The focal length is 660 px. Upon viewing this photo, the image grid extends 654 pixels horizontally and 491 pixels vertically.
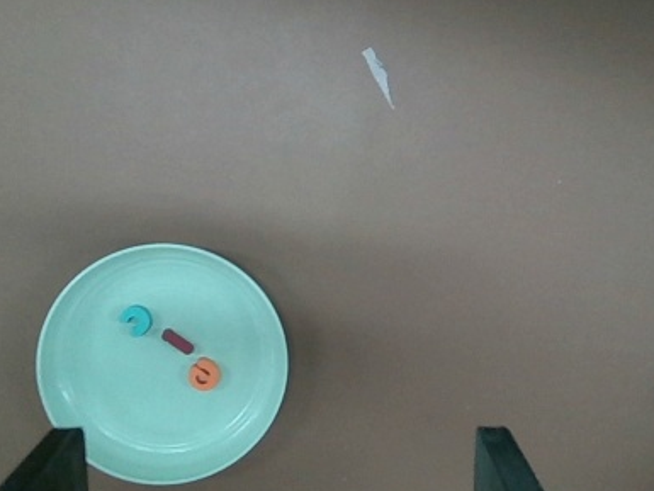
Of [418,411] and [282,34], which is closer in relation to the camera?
[282,34]

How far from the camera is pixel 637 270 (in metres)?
0.59

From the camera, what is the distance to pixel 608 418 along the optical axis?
60.5 cm

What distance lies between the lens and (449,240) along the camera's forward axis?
1.862ft

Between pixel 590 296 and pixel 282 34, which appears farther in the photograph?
pixel 590 296

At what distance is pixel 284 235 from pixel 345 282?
0.217ft

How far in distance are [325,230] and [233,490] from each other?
9.35 inches

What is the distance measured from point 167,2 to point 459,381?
404 mm

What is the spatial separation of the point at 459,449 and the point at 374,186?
245 millimetres

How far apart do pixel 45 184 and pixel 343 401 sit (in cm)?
30.9

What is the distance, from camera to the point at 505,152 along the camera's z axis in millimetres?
561

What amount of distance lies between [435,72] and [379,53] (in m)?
0.05

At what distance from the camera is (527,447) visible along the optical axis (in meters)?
0.60

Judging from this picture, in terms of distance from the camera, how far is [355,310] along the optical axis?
0.57 m

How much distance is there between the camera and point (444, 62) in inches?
21.44

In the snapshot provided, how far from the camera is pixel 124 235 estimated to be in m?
0.54

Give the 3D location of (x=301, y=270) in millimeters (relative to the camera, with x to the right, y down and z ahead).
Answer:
(-22, 21, 560)

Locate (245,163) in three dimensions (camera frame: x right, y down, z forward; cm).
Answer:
(-6.7, -6.8, 54.2)

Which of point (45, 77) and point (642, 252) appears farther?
point (642, 252)

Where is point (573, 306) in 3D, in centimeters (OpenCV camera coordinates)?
(21.7, 5.3, 58.7)

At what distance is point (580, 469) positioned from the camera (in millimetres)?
609
